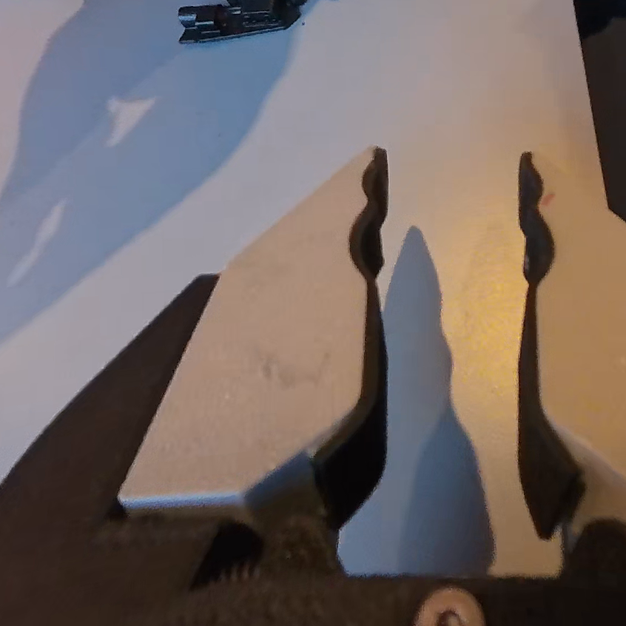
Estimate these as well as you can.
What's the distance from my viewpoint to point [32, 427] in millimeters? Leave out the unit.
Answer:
206
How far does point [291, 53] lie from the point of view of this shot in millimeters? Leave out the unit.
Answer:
212
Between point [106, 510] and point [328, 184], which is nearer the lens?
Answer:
point [106, 510]
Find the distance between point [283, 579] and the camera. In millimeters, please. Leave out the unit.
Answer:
64
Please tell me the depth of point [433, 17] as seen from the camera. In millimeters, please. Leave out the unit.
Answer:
193
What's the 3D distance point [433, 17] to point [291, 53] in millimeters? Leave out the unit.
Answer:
53
